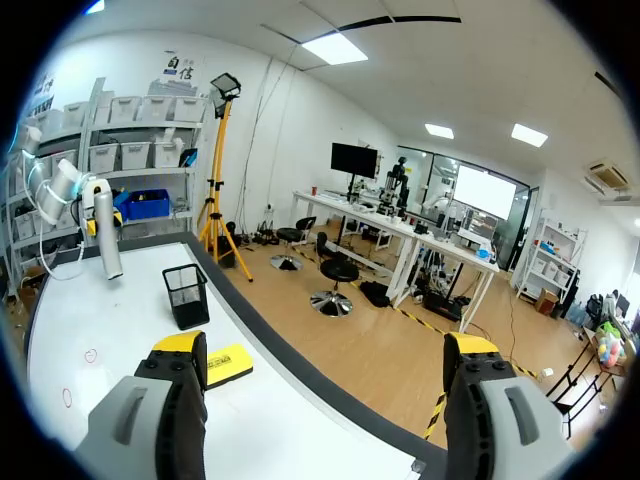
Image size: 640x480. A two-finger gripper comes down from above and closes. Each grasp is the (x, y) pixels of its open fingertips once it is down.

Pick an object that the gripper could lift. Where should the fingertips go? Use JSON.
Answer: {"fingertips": [[164, 295], [207, 287]]}

